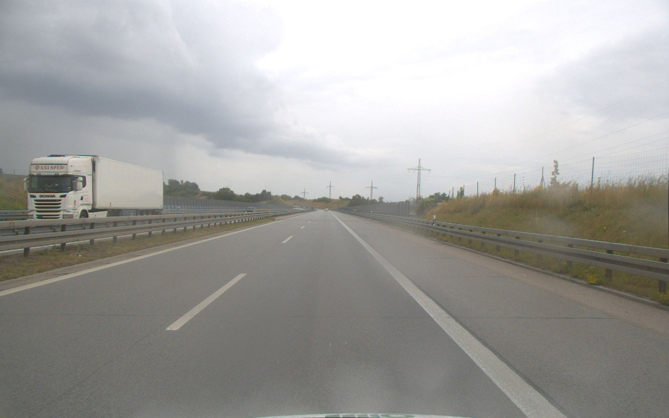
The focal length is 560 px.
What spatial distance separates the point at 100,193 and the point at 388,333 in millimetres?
29594

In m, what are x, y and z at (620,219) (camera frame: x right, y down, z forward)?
(8.38, 0.39, 16.79)

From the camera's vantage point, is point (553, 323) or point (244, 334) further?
point (553, 323)

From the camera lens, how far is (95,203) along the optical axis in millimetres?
31834

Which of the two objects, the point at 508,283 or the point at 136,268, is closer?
the point at 508,283

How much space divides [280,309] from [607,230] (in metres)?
12.0

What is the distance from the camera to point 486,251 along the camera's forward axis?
20.9 m

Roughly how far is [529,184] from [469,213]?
631cm

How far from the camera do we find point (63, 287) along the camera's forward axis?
10.7 metres

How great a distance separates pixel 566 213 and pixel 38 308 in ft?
58.9

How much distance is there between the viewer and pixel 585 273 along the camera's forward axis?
13231mm

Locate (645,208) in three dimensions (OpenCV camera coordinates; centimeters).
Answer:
(891, 7, 1640)

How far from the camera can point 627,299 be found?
1034 centimetres

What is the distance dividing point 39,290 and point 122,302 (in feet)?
7.67

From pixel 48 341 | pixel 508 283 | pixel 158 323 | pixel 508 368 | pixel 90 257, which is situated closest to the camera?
pixel 508 368

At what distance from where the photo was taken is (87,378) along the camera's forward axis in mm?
5037

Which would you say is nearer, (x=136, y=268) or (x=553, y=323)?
(x=553, y=323)

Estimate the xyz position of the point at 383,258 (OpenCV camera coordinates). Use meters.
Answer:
(1.32, 1.56, 17.30)

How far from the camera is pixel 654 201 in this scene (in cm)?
1648

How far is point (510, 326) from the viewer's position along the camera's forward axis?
737 cm

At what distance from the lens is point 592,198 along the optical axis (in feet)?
68.1

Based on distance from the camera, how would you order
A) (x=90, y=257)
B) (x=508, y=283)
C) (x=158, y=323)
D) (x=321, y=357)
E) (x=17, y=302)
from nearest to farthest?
(x=321, y=357) → (x=158, y=323) → (x=17, y=302) → (x=508, y=283) → (x=90, y=257)

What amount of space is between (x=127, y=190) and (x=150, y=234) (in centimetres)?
1400
